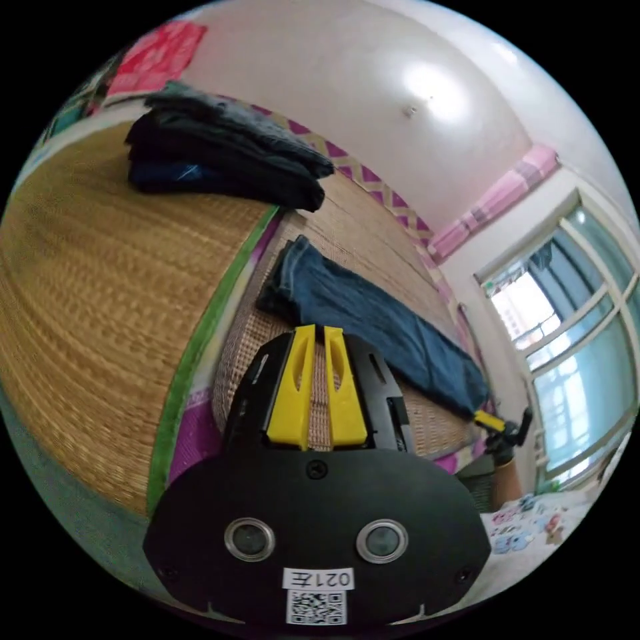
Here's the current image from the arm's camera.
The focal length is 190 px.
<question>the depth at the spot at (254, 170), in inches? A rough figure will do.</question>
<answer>9 in</answer>
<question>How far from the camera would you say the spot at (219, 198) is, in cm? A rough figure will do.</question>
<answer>24 cm</answer>
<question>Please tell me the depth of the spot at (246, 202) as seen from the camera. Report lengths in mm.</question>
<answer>281 mm</answer>
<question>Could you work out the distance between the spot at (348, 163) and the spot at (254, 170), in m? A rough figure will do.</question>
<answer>1.60 m</answer>
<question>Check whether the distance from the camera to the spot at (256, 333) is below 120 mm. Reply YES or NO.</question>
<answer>NO</answer>
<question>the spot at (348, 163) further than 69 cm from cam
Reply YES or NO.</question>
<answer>YES</answer>
